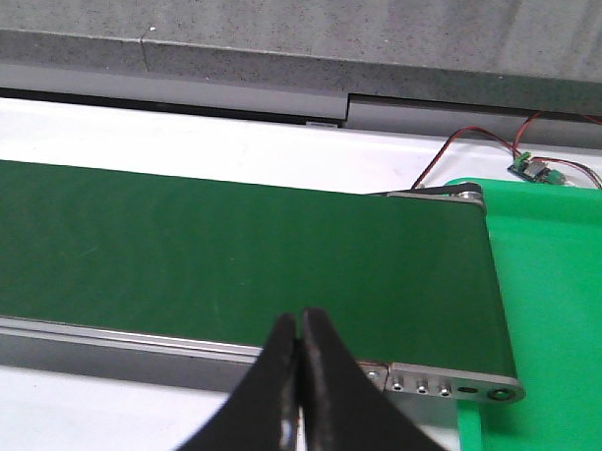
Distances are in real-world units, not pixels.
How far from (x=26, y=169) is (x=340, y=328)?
295 millimetres

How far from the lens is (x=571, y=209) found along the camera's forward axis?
0.471 metres

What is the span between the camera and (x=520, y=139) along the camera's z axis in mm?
567

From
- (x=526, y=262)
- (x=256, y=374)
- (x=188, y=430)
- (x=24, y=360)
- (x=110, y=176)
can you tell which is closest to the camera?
(x=256, y=374)

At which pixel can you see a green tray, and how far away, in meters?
(546, 317), 0.403 meters

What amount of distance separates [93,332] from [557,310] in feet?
1.175

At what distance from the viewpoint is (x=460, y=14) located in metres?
0.589

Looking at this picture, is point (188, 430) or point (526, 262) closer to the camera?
point (188, 430)

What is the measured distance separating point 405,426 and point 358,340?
247 mm

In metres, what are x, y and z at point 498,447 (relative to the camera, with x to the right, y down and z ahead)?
(0.133, 0.150, 0.333)

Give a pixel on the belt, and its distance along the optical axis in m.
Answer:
(232, 258), 0.353 m

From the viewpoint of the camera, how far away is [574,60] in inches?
20.41

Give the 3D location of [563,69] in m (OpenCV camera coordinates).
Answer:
(0.270, -0.161, 0.504)

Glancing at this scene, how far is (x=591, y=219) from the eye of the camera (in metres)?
0.473

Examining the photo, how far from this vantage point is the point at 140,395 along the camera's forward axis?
352 mm

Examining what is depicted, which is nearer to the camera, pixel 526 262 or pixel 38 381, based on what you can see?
pixel 38 381

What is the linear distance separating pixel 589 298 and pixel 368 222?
20.5 cm

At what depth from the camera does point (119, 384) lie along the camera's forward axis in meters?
0.357

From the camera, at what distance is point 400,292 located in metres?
0.337
